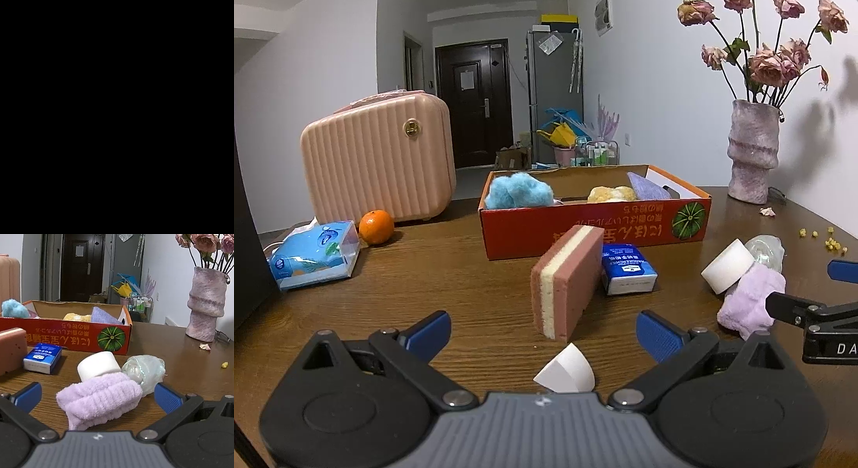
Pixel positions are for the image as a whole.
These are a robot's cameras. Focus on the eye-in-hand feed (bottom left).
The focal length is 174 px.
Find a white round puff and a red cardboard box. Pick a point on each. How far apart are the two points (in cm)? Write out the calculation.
White round puff: at (98, 365), depth ≈ 23.2 cm
Red cardboard box: at (63, 335), depth ≈ 37.0 cm
Gap in the image plane ≈ 8.9 cm
Depth gap = 37.0 - 23.2 = 13.8 cm
Distance = sqrt(gap in the image plane^2 + depth gap^2) = sqrt(8.9^2 + 13.8^2) = 16.4 cm
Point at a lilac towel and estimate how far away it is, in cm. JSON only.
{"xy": [100, 399], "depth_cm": 18.7}
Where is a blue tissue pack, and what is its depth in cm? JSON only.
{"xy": [43, 357], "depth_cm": 29.4}
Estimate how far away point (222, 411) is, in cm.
6.3
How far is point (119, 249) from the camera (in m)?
2.67
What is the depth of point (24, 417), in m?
0.07
